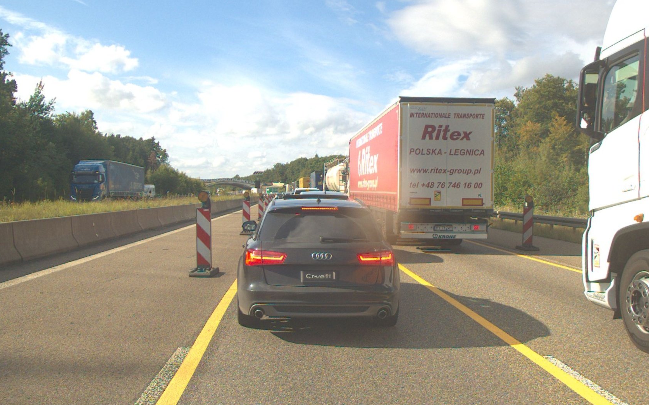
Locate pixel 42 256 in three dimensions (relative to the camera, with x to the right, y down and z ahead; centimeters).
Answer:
(-645, 118, 1424)

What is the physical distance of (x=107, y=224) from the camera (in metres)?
19.8

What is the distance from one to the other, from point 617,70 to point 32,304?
26.0ft

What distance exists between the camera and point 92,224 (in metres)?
18.3

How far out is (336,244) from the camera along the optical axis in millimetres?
6409

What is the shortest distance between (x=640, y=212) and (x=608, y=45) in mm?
2047

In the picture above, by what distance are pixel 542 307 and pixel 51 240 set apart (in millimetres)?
11646

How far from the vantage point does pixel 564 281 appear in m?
11.3

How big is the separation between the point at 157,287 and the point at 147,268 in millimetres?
1831

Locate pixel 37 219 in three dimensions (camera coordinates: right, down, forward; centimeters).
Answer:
(-708, 41, 1532)

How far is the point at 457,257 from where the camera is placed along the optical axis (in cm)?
1586

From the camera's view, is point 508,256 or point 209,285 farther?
point 508,256

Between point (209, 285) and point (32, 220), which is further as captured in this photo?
point (32, 220)

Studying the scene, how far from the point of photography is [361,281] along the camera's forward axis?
21.0 ft

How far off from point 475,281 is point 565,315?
10.1ft

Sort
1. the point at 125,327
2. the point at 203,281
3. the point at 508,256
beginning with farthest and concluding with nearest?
1. the point at 508,256
2. the point at 203,281
3. the point at 125,327

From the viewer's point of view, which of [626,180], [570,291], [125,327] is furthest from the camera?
[570,291]

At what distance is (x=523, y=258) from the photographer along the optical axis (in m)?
15.4

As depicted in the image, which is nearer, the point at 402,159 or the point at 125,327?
the point at 125,327

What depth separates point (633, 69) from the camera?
22.4ft

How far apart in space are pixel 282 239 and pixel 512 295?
4734mm

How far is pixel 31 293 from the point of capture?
9.28 metres

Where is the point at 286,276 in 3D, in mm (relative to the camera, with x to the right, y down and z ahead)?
(-390, 715, 6362)
